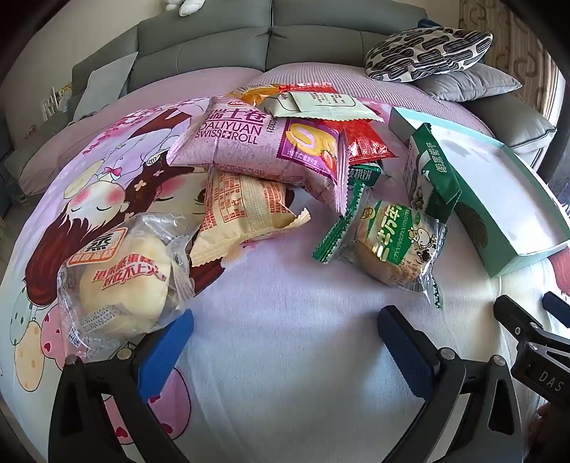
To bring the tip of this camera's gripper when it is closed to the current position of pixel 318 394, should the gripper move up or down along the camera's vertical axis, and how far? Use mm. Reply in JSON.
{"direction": "down", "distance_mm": 32}

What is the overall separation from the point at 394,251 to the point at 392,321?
36 mm

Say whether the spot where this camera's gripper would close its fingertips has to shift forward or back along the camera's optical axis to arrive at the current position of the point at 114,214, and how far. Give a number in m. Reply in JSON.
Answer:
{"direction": "forward", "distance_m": 0.020}

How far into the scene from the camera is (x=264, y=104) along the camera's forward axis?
0.366ft

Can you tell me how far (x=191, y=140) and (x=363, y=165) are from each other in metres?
0.115

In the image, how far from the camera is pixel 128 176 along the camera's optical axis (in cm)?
17.7

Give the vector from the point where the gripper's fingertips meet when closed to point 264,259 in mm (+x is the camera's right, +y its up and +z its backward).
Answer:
(-11, 27, 6)

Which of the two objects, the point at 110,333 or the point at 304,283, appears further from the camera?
the point at 304,283

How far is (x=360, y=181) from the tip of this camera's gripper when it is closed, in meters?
0.095

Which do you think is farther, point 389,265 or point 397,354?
point 389,265

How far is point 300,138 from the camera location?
4.05 inches

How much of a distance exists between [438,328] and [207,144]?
0.160 meters

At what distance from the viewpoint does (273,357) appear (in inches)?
3.63

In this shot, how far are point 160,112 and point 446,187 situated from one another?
0.419 meters

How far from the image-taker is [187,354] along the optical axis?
9.1 cm

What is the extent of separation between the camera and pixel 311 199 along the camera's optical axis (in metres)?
0.152

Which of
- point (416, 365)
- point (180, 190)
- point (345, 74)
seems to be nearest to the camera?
point (416, 365)

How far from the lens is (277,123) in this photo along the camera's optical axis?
0.101m

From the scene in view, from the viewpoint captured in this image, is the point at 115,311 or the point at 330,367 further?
the point at 330,367

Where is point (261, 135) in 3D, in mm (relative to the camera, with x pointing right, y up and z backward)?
(-11, 55, -99)

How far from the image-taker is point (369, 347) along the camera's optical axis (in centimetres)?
9.3

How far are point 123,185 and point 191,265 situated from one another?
0.147 m

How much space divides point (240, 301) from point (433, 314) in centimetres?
10.9

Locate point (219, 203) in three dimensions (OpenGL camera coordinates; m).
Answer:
(-0.033, 0.021, -0.107)

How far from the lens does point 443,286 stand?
0.108m

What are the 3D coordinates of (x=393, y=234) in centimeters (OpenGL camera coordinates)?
(6.0, 0.6, -10.9)

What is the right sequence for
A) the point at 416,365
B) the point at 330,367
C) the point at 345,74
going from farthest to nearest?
1. the point at 345,74
2. the point at 330,367
3. the point at 416,365
